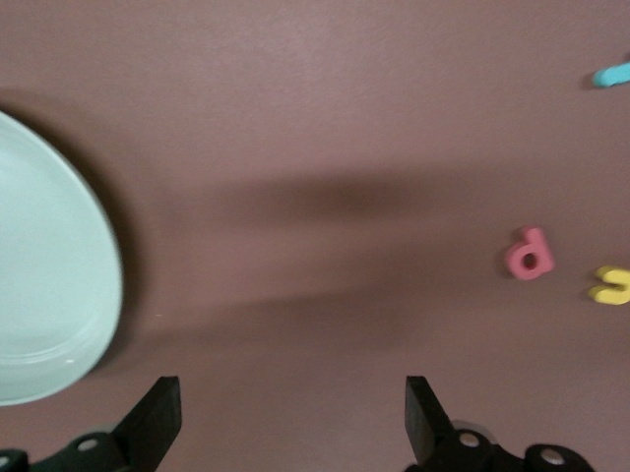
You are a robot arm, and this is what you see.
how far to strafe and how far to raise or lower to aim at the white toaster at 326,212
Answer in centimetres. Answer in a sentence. The camera can't see the white toaster from here.
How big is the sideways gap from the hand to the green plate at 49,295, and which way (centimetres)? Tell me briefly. 16.6cm left, more or less.
